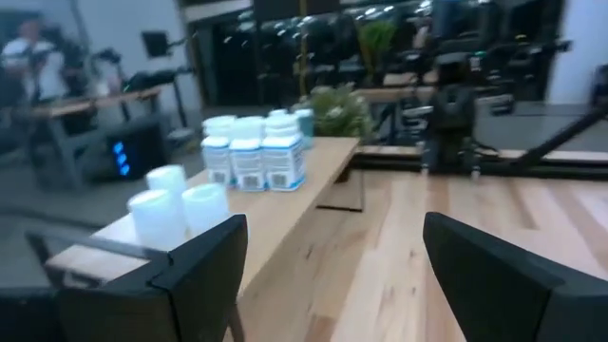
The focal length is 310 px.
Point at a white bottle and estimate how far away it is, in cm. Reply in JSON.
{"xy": [281, 145], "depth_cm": 34.2}
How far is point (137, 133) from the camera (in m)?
3.08
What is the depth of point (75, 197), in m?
2.73
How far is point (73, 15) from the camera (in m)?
3.19
